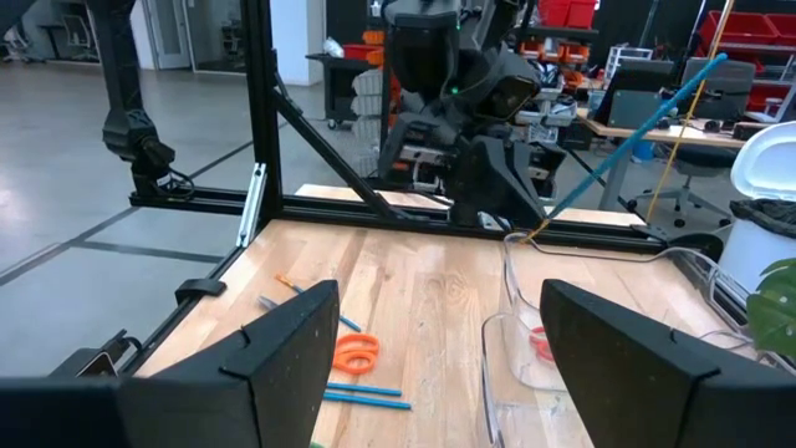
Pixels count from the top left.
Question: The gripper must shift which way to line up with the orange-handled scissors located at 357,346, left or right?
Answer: left

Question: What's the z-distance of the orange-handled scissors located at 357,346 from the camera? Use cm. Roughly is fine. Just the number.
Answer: 47

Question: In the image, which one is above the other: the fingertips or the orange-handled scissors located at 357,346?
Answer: the fingertips

